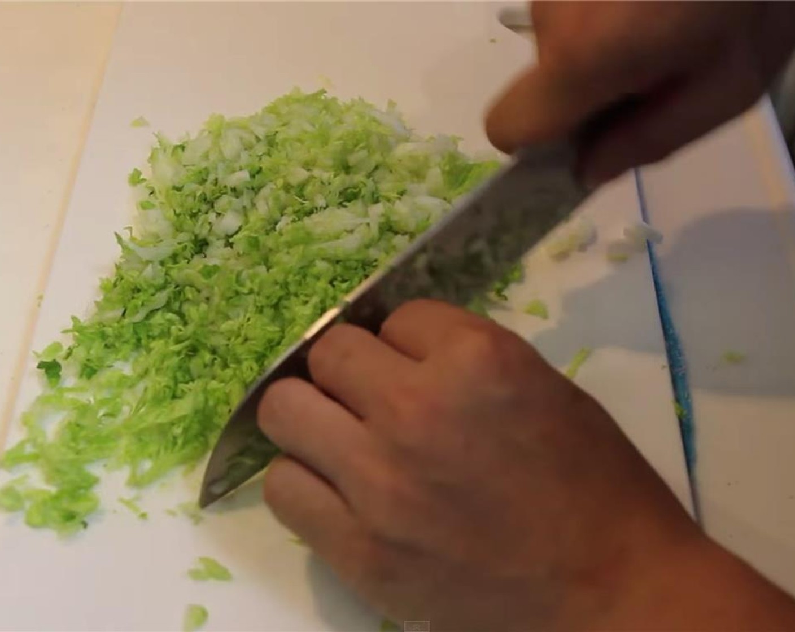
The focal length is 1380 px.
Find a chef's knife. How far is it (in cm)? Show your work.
Position in the image: (412, 276)
Endpoints: (199, 499), (574, 153)
Size in pixels = √((574 - 199)² + (499 - 153)²) = 510 px
Physical size ≈ 19.5 cm
Depth = focal length × physical size / size in pixels = 1380 × 19.5 / 510 = 52.8 cm
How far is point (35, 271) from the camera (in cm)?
63.8
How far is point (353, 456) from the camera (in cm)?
48.3
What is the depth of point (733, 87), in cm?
48.1
